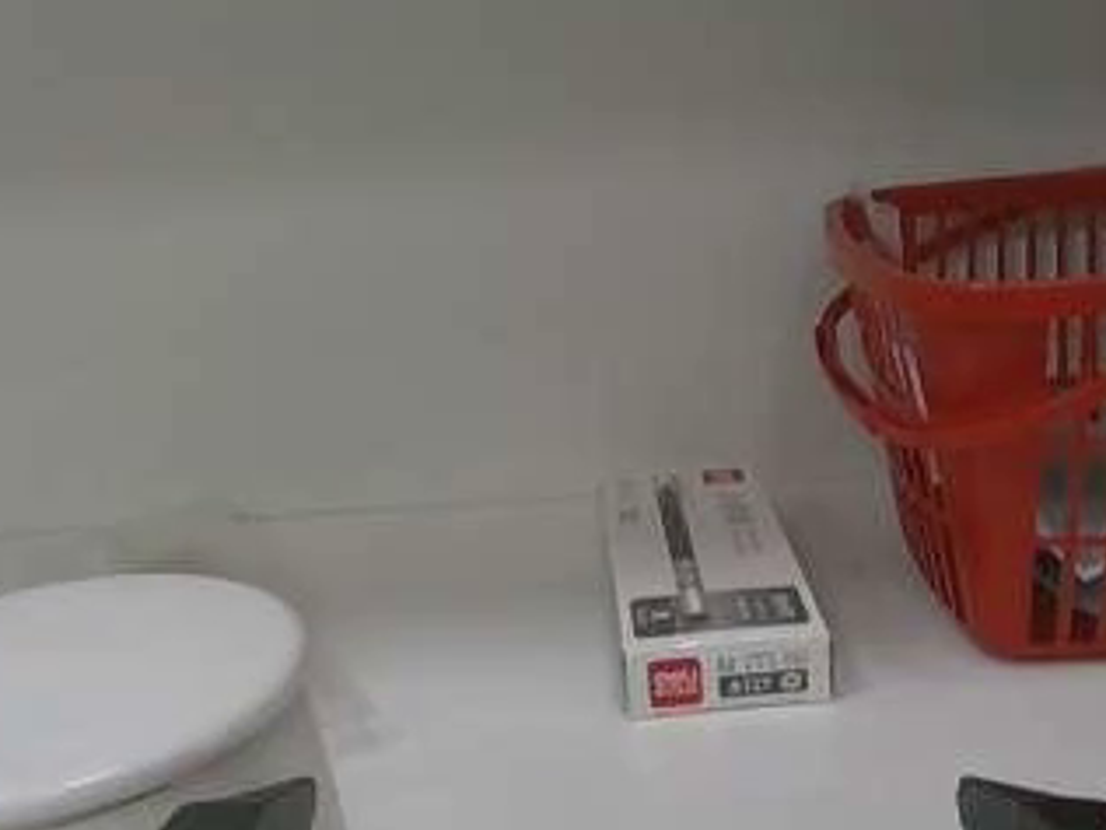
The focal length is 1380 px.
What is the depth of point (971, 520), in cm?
38.2
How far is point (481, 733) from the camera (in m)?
0.391
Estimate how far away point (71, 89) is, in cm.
51.3
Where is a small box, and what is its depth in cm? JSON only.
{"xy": [722, 628], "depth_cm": 38.8}
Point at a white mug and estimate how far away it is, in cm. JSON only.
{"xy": [201, 698], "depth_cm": 21.5}
